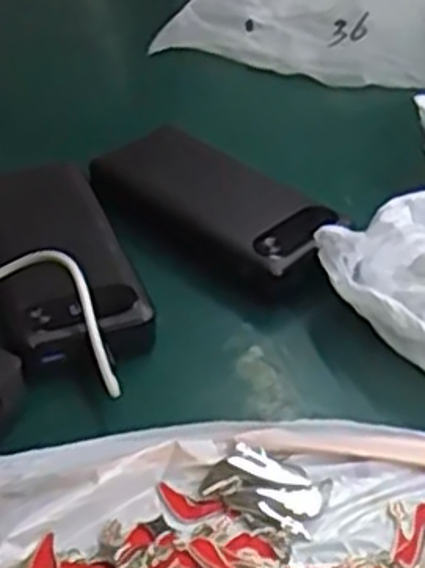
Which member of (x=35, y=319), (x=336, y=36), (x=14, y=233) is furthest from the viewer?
(x=336, y=36)

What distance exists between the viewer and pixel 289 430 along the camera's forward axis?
43.8 centimetres

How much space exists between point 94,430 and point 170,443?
0.124 ft

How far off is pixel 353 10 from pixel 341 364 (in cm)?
34.5

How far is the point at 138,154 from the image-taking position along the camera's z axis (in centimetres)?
58.7

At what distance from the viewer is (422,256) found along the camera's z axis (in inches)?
19.09

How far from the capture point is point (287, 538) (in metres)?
0.397

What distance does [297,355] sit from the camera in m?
0.486

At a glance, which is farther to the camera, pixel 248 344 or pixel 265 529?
pixel 248 344

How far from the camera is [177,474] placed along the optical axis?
0.420 metres

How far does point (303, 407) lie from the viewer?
45.4cm

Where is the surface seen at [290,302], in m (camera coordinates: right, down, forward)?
(0.041, 0.009, 0.505)

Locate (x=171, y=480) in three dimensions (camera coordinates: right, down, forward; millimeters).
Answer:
(-18, 86, 420)

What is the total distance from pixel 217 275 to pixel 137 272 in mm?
44

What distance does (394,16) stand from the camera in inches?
28.24

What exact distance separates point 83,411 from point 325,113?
0.375m

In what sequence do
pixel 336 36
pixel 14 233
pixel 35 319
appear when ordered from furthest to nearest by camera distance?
1. pixel 336 36
2. pixel 14 233
3. pixel 35 319

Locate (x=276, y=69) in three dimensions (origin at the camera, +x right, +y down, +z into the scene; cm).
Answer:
(4.9, -16.3, 72.0)

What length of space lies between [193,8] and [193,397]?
415mm

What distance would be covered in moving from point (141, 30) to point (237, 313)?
42.4 cm

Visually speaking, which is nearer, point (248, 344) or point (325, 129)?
point (248, 344)

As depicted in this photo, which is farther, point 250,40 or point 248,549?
point 250,40

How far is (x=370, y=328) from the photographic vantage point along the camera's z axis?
49.1cm
